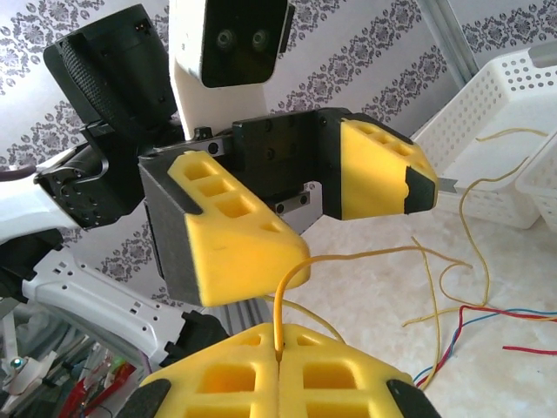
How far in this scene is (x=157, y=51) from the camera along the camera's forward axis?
0.206 meters

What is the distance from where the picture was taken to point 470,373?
0.335 meters

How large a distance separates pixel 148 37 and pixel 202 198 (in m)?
0.144

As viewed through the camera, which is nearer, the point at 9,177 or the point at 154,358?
the point at 9,177

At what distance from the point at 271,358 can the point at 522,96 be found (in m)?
0.697

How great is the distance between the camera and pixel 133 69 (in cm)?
20.0

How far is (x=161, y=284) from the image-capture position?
75.6cm

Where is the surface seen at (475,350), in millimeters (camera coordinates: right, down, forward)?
(202, 141, 347)

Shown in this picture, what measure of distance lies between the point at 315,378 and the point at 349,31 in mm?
785

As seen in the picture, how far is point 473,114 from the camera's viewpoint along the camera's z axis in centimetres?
58.9

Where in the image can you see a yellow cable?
(348, 256)

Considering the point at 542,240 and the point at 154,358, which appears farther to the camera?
the point at 154,358

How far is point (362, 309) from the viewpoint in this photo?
1.595ft

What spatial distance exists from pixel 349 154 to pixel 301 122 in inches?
1.27

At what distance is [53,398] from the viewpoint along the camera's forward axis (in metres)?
1.045

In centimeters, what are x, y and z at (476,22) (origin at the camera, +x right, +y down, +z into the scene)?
(40.8, -39.3, 69.9)

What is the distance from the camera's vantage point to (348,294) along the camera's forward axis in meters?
0.526

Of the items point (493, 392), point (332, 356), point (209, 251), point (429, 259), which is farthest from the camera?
point (429, 259)
